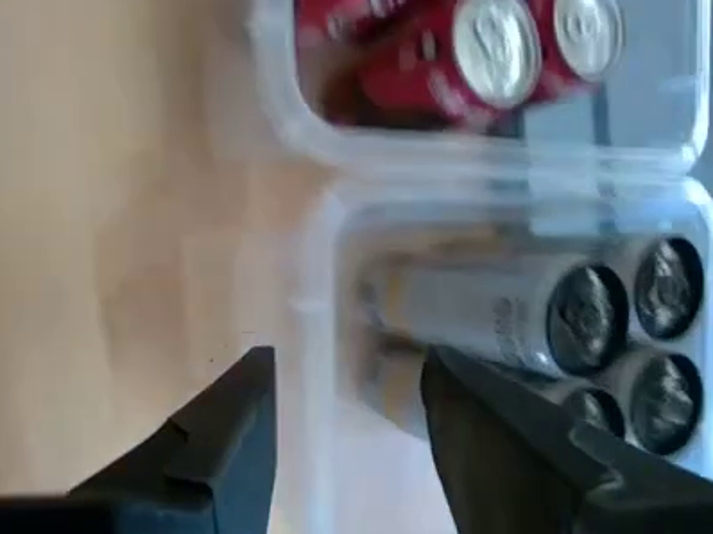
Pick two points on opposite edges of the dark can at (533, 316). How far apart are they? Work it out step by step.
Actual size ≈ 15.4 cm
Edges: (373, 316), (627, 316)
Apparent size = 627 − 373 = 254 px
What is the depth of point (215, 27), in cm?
33.5
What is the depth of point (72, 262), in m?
0.310
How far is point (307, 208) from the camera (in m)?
0.369
